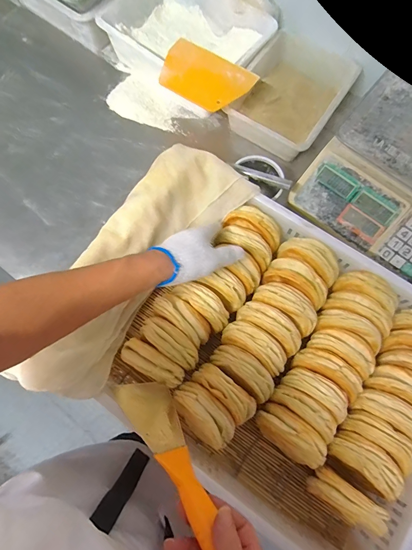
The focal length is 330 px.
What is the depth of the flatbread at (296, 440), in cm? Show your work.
Opposite edges: (260, 410), (323, 464)
True span ~ 12.4 cm
Apparent span = sqrt((323 - 260)**2 + (464 - 410)**2) = 83 px
Distance from the camera = focal length * true span / apparent span = 330 * 12.4 / 83 = 49.3 cm
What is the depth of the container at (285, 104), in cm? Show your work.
Opposite edges: (318, 46), (261, 147)
True span ~ 25.5 cm
Apparent span = sqrt((318 - 261)**2 + (147 - 46)**2) = 116 px
Distance from the camera = focal length * true span / apparent span = 330 * 25.5 / 116 = 72.5 cm
